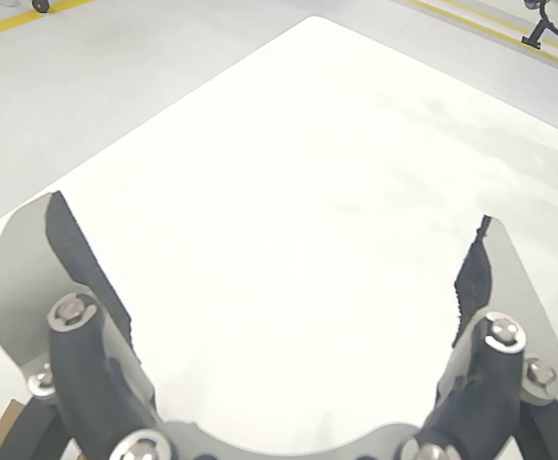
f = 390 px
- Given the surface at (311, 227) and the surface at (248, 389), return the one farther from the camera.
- The surface at (311, 227).
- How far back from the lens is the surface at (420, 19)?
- About 2.585 m.
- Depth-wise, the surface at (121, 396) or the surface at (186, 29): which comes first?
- The surface at (121, 396).
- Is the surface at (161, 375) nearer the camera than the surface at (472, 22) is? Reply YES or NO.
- YES.
